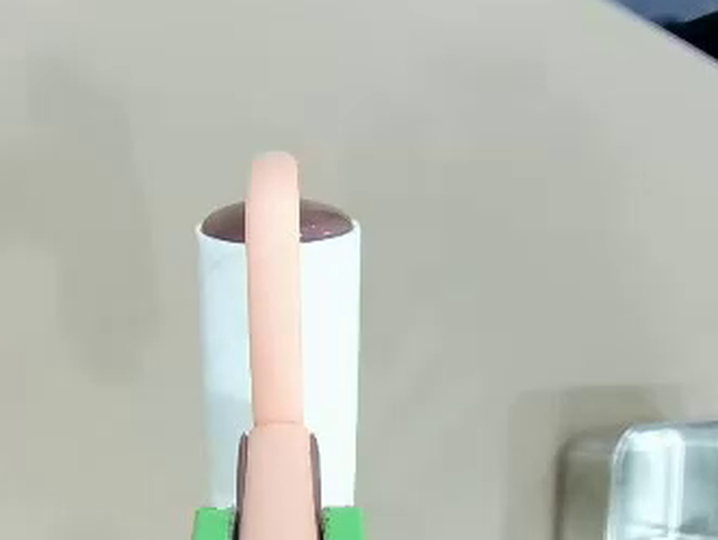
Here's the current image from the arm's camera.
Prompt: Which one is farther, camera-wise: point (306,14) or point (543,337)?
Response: point (543,337)

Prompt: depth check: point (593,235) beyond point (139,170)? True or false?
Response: true

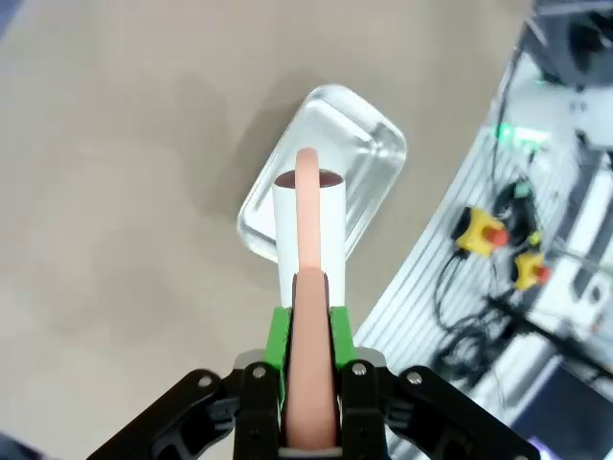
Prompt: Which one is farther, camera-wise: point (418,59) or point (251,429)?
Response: point (418,59)

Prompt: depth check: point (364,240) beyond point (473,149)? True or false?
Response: false

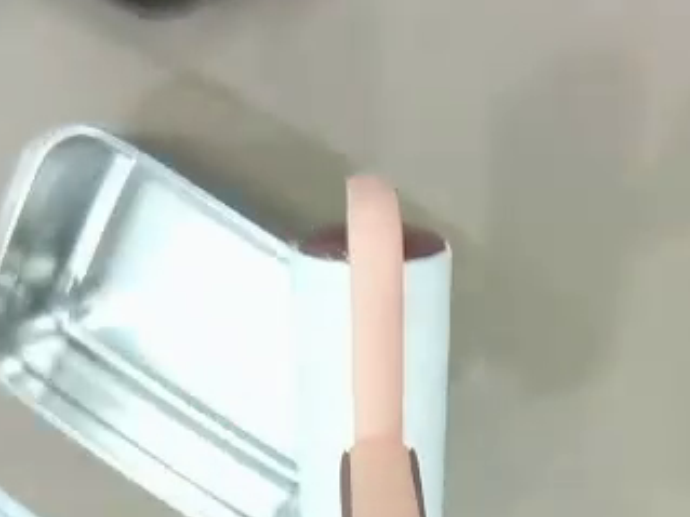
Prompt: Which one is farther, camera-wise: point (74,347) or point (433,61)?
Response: point (74,347)

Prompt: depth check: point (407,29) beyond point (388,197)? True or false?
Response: true

